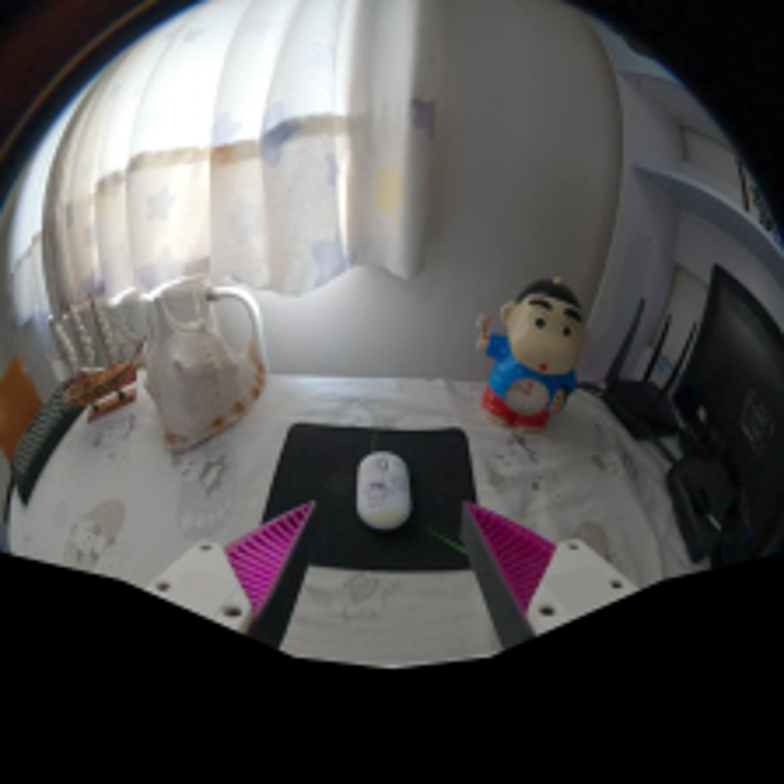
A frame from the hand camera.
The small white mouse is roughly 5.4 cm across.
